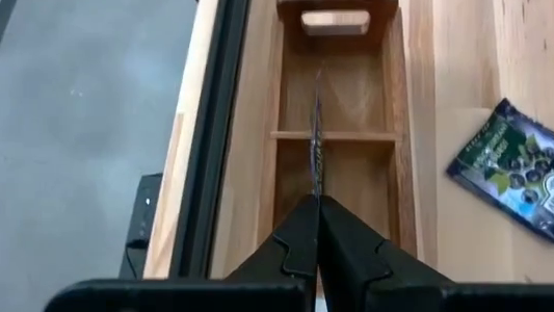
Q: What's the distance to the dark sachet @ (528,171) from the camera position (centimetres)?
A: 20.0 cm
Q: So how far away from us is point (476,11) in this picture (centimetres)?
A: 24.0 cm
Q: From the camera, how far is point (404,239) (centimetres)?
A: 16.0 cm
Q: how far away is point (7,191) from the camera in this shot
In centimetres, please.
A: 118.5 cm
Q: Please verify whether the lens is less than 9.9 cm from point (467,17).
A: No
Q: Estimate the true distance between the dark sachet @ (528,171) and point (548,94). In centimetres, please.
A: 6.0 cm
